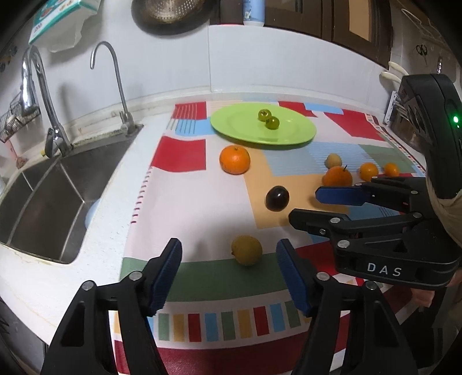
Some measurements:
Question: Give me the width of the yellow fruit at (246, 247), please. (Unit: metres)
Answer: roughly 0.026 metres

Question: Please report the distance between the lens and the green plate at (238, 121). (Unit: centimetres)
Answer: roughly 35.2 centimetres

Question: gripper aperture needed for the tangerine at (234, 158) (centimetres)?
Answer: roughly 4.0 centimetres

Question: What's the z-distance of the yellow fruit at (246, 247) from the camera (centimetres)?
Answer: roughly 14.0 centimetres

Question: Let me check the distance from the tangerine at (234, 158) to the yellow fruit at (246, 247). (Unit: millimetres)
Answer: roughly 120 millimetres

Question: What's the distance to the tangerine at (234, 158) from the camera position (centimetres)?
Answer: roughly 22.0 centimetres

